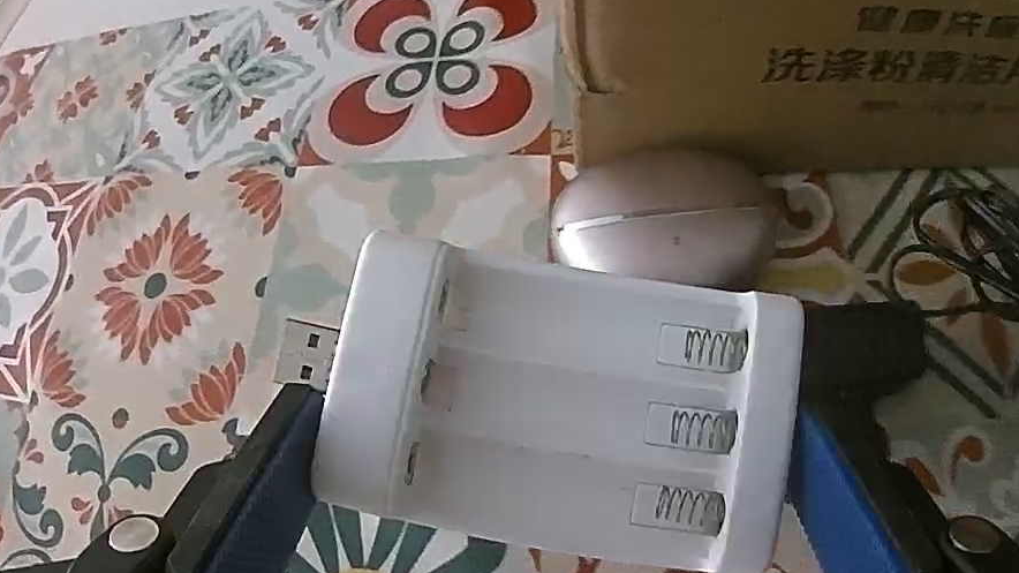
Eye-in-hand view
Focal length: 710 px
**Question:** Going from the white charger at pixel (544, 405) to the flowery tile cloth at pixel (121, 218), what are the camera-frame left/right, up/down and forward/back distances? I need it in meters.
**Answer:** Left: 0.165 m / up: 0.027 m / forward: 0.130 m

**Question:** is the white charger narrow enough for a gripper opening of 0.08 m? (yes/no)
**Answer:** Yes

